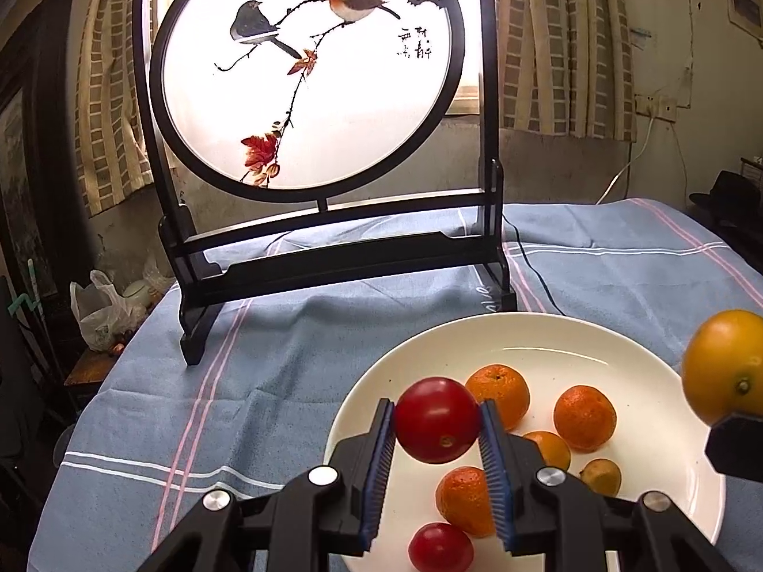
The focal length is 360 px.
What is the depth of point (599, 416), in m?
0.199
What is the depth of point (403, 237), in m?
0.357
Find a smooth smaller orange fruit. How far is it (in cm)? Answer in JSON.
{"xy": [554, 449], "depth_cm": 18.2}
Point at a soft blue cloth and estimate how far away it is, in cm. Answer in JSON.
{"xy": [630, 267], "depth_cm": 41.5}
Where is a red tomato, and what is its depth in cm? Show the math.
Pixel: (439, 420)
Edges: (405, 449), (467, 391)
Apparent size = √((467 - 405)² + (449 - 391)²) = 85 px
True size ≈ 2.7 cm
Depth = focal length × true size / apparent size = 360 × 2.7 / 85 = 11.4 cm
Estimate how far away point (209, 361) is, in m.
0.304
